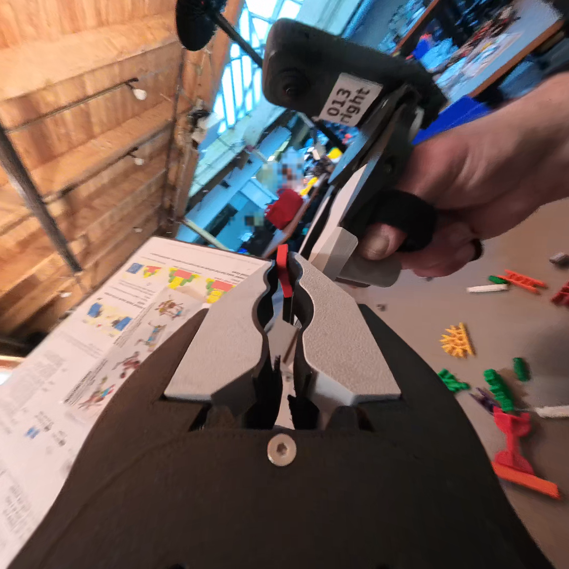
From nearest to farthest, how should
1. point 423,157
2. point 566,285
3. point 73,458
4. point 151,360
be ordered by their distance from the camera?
point 151,360 → point 423,157 → point 566,285 → point 73,458

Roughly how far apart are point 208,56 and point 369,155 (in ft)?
16.772

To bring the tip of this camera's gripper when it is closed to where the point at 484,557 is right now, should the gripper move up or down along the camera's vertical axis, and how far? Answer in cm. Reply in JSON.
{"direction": "down", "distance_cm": 5.8}

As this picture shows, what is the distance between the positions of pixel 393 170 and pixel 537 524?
21.8cm

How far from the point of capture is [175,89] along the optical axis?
4099mm

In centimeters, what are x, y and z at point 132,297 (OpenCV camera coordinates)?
(-25.3, 2.2, 39.9)

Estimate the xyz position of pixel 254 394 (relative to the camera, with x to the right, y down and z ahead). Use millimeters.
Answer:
(-9, 33, 72)

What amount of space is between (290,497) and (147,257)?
0.499m

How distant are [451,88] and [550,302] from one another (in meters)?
1.725

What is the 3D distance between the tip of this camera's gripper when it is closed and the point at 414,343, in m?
0.218

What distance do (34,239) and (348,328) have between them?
5142 mm

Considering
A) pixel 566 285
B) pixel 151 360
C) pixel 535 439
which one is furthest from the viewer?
pixel 566 285

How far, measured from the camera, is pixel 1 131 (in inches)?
73.39

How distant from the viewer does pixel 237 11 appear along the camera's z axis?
319.7 centimetres

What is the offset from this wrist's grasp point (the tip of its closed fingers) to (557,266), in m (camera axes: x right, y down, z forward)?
(0.242, -0.001, 0.060)

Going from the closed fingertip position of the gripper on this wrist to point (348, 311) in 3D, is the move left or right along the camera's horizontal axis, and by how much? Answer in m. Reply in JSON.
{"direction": "right", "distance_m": 0.024}

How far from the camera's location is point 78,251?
4705mm

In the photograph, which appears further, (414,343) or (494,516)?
(414,343)

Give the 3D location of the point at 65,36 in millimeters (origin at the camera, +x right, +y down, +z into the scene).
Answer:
(-2018, -2286, 2201)

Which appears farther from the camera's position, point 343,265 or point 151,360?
point 343,265

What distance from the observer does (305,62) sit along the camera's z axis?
0.144 m

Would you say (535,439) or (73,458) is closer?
(535,439)

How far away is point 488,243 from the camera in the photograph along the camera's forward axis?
286 mm

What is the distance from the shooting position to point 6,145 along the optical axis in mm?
1957

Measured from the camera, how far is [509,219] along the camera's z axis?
15.2 centimetres

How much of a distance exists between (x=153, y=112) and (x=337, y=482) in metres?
5.216

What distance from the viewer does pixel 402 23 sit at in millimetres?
4359
